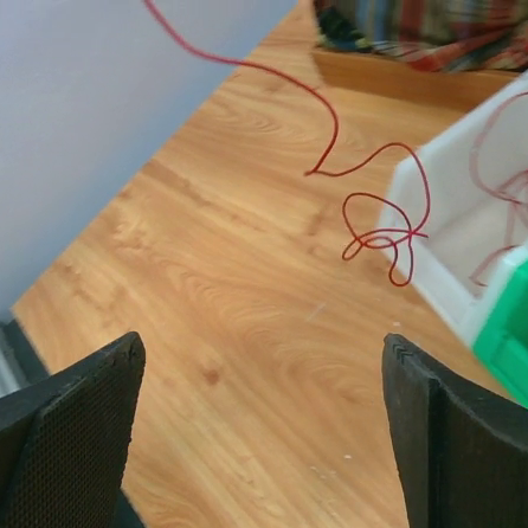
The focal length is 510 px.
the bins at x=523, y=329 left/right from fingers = right by 145 mm
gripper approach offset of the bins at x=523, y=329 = 88 mm
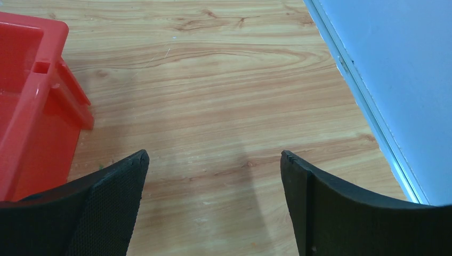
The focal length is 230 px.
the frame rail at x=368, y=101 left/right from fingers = right by 210 mm
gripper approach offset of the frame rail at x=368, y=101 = 156 mm
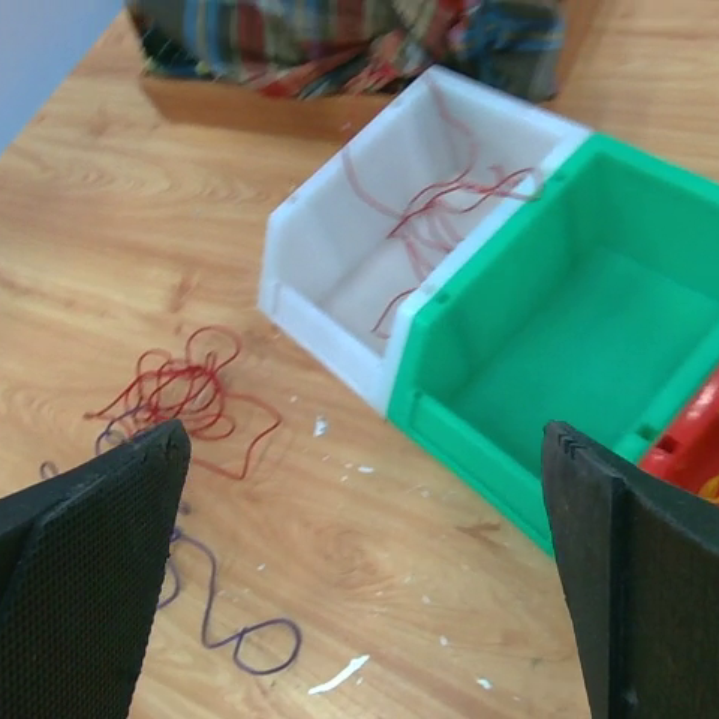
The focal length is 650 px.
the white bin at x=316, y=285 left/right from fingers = left by 43 mm
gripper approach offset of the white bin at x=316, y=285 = 224 mm
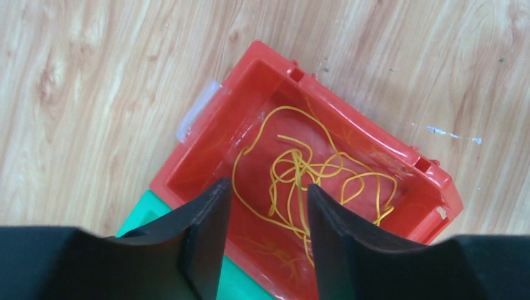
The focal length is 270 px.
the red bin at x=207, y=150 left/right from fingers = left by 45 mm
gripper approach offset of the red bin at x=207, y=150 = 42 mm
